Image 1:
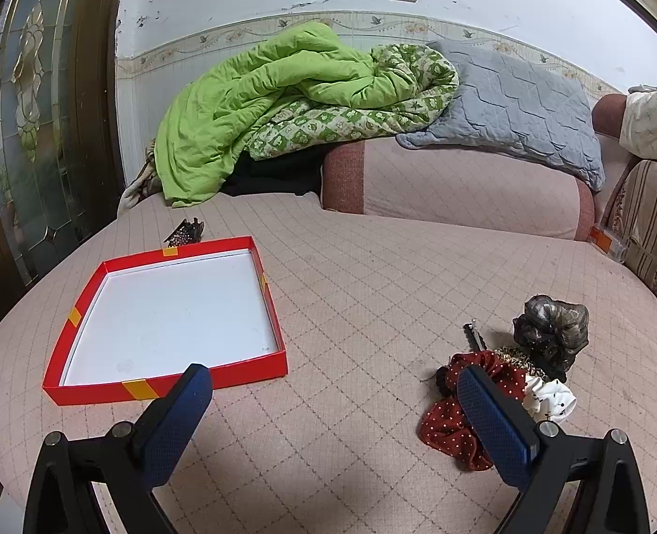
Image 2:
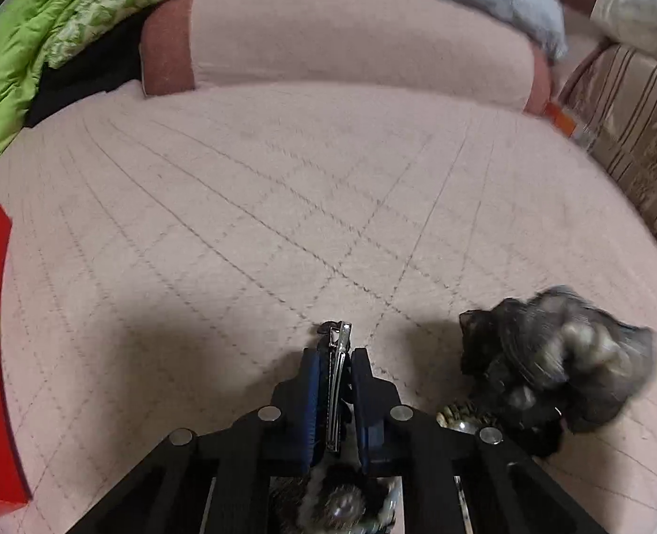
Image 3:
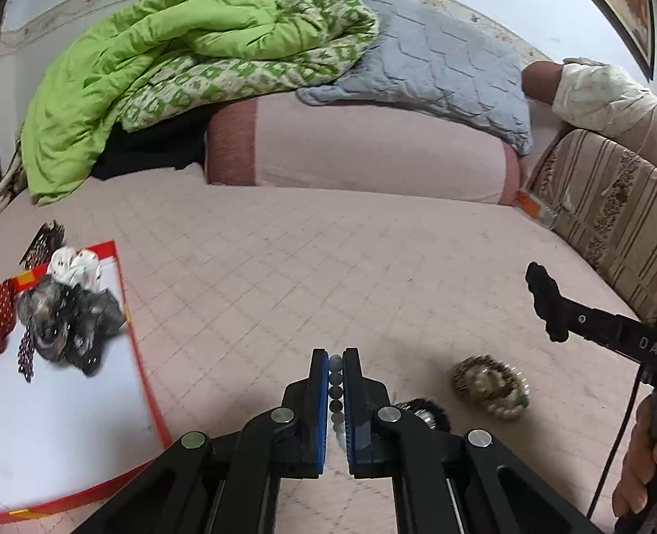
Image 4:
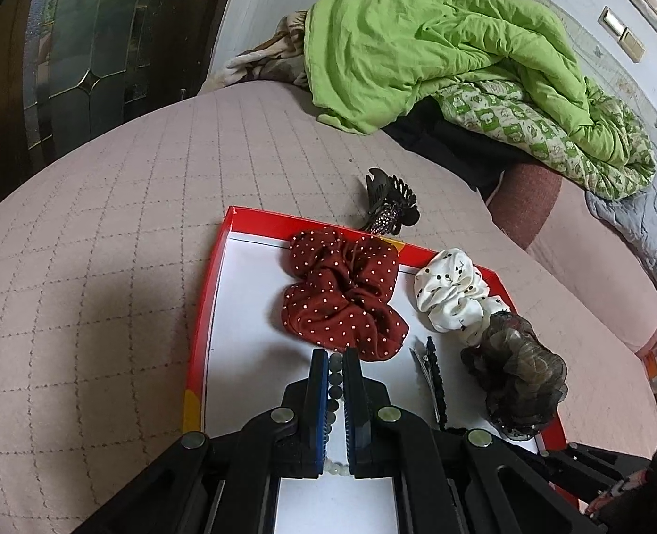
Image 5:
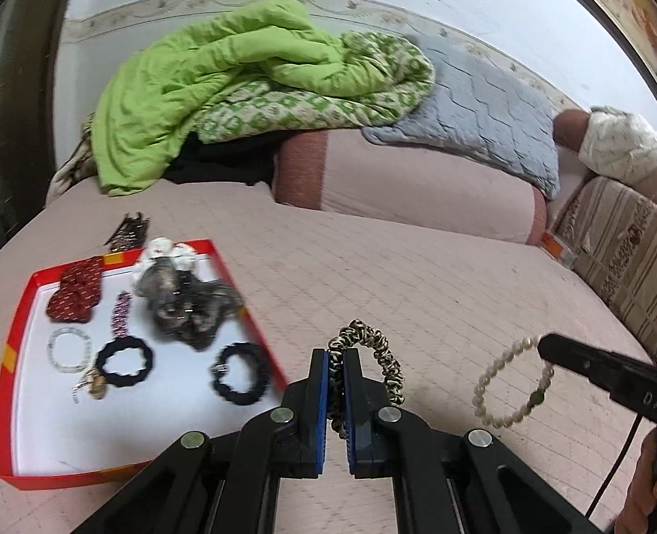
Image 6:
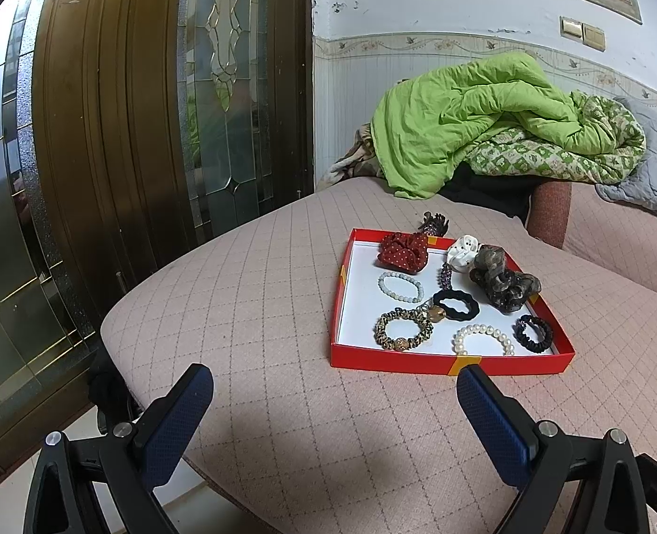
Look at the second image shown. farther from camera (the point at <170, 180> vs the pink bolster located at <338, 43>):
The pink bolster located at <338, 43>
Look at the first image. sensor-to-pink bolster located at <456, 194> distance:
24.7 in
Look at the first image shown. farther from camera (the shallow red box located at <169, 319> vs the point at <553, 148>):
The point at <553, 148>
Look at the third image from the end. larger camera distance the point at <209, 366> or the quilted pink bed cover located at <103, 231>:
The quilted pink bed cover located at <103, 231>
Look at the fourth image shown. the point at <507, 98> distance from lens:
16.6 in
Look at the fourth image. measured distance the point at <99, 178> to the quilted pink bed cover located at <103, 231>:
3.2 in
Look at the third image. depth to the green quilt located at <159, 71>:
16.9 in
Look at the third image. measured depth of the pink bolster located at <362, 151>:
21.7 in
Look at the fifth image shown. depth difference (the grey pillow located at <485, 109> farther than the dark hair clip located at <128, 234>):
11.2 in
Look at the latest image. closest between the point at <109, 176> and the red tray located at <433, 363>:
The red tray located at <433, 363>
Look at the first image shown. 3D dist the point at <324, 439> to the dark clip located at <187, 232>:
15.9 in
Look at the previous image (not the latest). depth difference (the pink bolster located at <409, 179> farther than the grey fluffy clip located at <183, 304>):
15.9 in
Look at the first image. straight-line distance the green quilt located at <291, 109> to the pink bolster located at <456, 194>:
18.3 in
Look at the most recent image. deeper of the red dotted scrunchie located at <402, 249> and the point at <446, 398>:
The red dotted scrunchie located at <402, 249>
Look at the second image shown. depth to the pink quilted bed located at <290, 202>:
7.5 in
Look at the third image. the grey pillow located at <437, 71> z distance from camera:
20.7 in
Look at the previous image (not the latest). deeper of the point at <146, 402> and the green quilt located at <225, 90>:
The green quilt located at <225, 90>
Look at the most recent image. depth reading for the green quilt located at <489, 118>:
24.7 in
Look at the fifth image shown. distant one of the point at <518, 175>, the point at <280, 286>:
The point at <518, 175>
